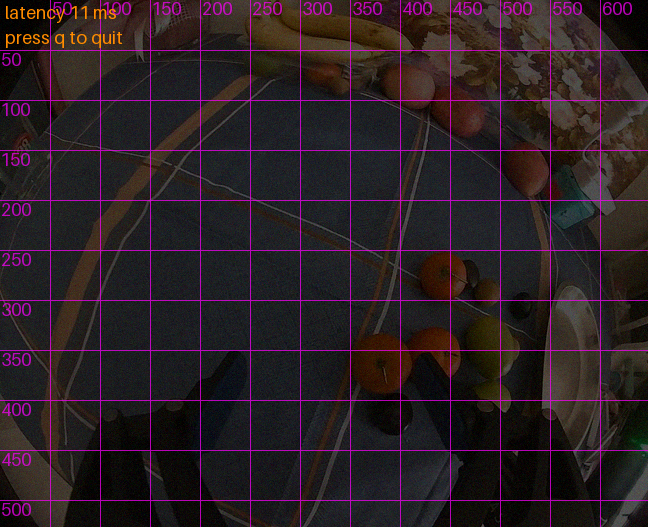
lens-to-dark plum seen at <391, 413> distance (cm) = 13.6
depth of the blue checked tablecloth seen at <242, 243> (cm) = 16.5
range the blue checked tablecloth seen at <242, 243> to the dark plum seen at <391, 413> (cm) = 14.9
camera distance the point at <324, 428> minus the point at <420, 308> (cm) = -3.9
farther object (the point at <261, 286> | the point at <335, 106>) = point at <335, 106>
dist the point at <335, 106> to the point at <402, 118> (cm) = 8.4
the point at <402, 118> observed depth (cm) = 24.6
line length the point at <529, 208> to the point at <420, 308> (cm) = 26.8
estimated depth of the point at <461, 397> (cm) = 7.4
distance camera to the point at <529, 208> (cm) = 25.8
